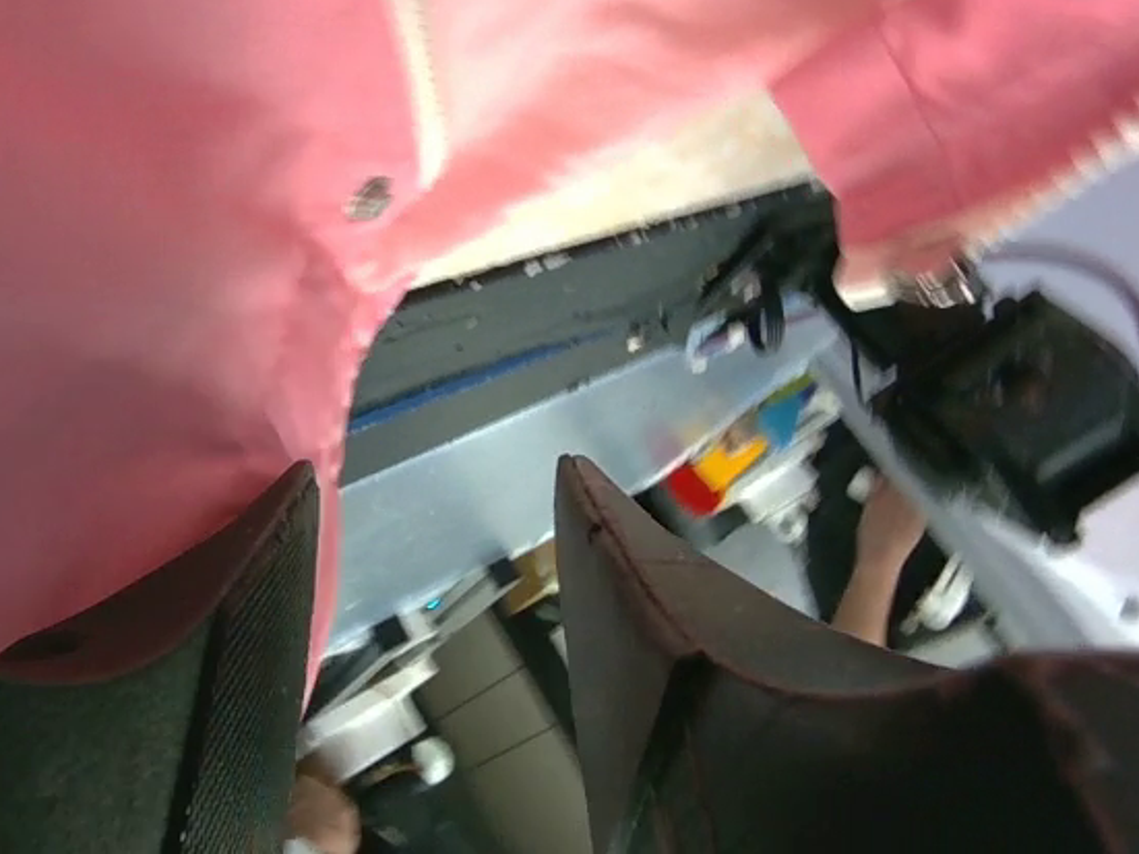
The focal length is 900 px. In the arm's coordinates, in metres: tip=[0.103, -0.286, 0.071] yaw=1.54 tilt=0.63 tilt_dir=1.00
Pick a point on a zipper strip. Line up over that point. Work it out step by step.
Zipper strip: pixel (410, 7)
Spot straight below the gripper: (319, 281)
Gap right in the image ≈ 0.030 m
Gap up in the image ≈ 0.039 m
Image right, in the arm's axes = (cos(yaw), sin(yaw)) = (cos(1.54), sin(1.54)) = (0.031, 1.000)
Image up, in the arm's axes = (-sin(yaw), cos(yaw)) = (-1.000, 0.031)
Move = gap right × image right + gap up × image up = 0.030 × (0.031, 1.000) + 0.039 × (-1.000, 0.031) = (-0.038, 0.031) m
Target = tip + move = (0.103, -0.286) + (-0.038, 0.031) = (0.065, -0.255) m
Length of the move = √((-0.038)² + 0.031²) = 0.049 m
Already lined up (within 0.02 m)? 0.049 ≥ 0.02, so no
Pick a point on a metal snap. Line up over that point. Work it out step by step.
Metal snap: pixel (375, 195)
Spot straight below the gripper: (319, 281)
Gap right in the image ≈ 0.018 m
Gap up in the image ≈ 0.000 m
Image right, in the arm's axes = (cos(yaw), sin(yaw)) = (cos(1.54), sin(1.54)) = (0.031, 1.000)
Image up, in the arm's axes = (-sin(yaw), cos(yaw)) = (-1.000, 0.031)
Move = gap right × image right + gap up × image up = 0.018 × (0.031, 1.000) + 0.000 × (-1.000, 0.031) = (0.001, 0.018) m
Target = tip + move = (0.103, -0.286) + (0.001, 0.018) = (0.104, -0.268) m
Length of the move = √(0.001² + 0.018²) = 0.018 m
Already lined up (within 0.02 m)? 0.018 < 0.02, so yes
